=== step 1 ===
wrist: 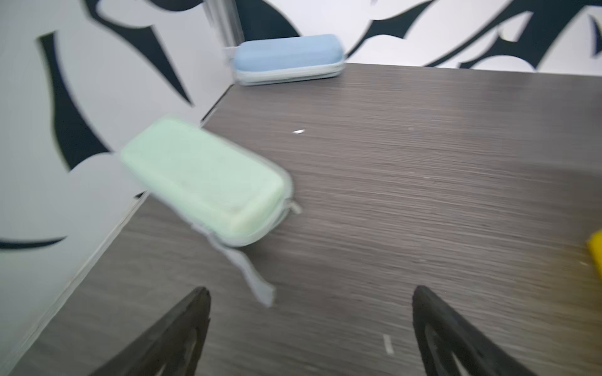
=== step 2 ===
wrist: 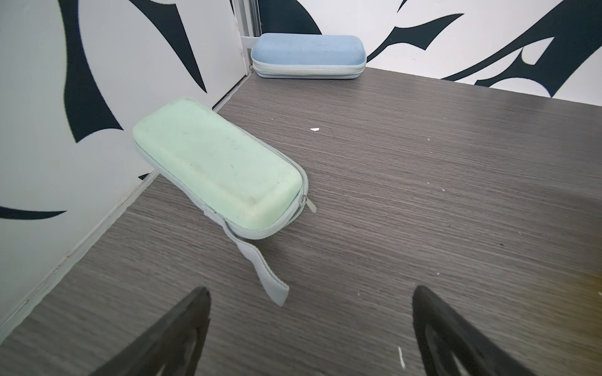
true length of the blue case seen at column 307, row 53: 17.6 centimeters
